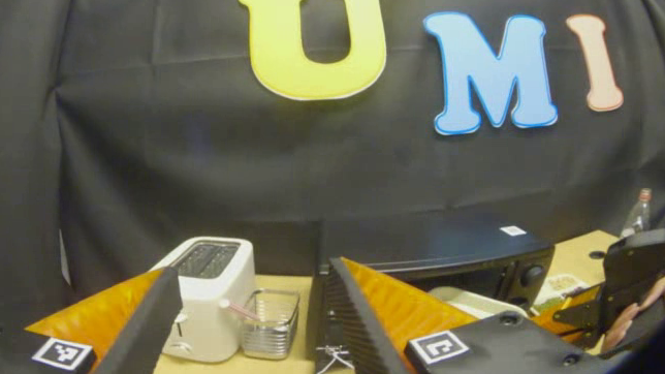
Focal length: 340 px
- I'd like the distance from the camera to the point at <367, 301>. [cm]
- 11.8 centimetres
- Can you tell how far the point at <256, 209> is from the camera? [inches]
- 28.3 inches
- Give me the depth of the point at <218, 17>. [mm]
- 643 millimetres
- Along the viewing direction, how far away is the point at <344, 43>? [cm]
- 66.7 centimetres
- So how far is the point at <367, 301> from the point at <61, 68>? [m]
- 0.933 metres
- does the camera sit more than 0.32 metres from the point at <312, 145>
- yep
